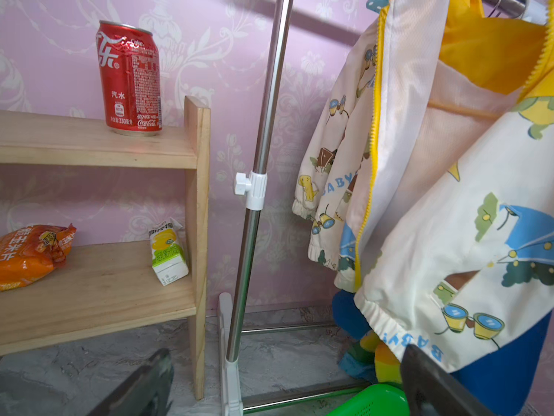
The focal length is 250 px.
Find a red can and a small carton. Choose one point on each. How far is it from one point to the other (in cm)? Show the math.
Red can: pixel (128, 56), depth ≈ 28.6 cm
Small carton: pixel (170, 268), depth ≈ 39.8 cm
Difference in the image plane ≈ 25.0 cm
Depth difference = 39.8 − 28.6 = 11.2 cm
Distance = √(difference in the image plane² + depth difference²) = √(25.0² + 11.2²) = 27.4 cm
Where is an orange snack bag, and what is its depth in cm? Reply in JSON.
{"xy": [9, 263], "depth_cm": 32.9}
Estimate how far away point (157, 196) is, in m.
0.523
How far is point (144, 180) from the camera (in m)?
0.505
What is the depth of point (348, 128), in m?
0.372
